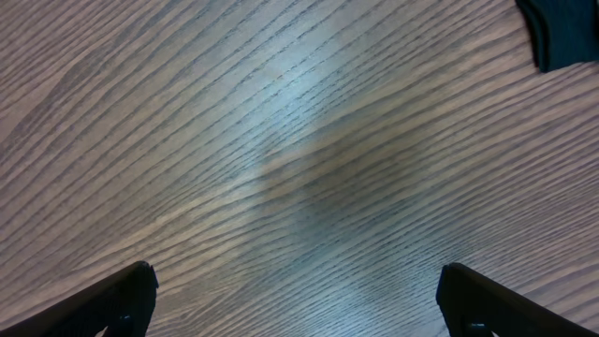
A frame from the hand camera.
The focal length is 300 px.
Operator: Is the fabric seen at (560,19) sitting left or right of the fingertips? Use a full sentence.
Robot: Aligning the TCP with the fabric requires a shift to the right.
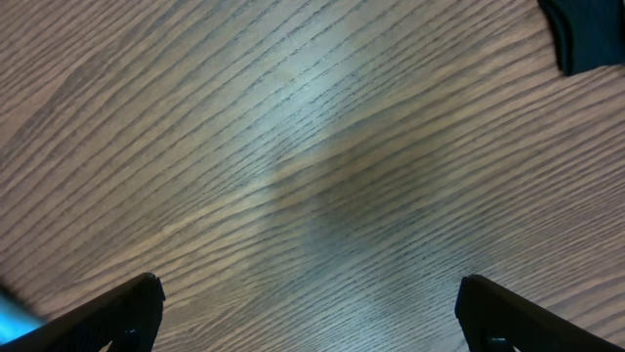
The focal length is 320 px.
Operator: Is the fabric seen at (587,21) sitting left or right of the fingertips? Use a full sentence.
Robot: Aligning the TCP with the fabric seen at (587,21) requires a shift to the right.
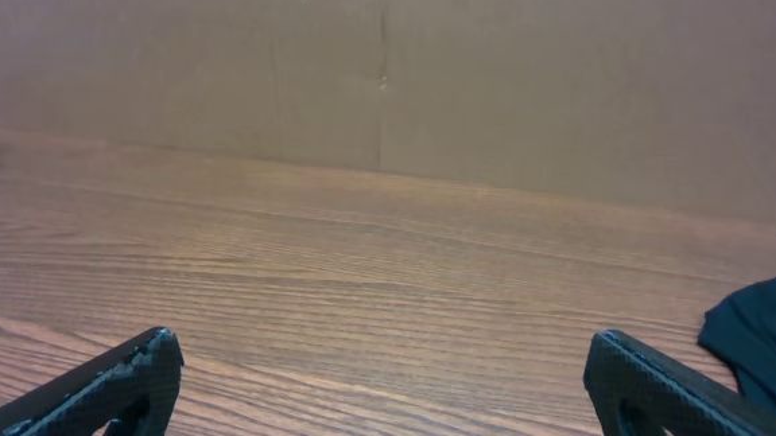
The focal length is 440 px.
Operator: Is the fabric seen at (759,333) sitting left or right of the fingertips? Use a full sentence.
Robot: Aligning the TCP with the fabric seen at (759,333) requires a shift to the right.
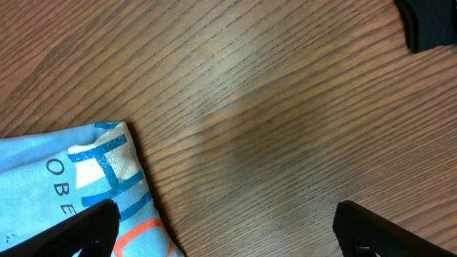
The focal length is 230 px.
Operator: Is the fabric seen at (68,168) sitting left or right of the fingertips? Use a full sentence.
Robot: Aligning the TCP with the fabric seen at (68,168) requires a shift to the left.
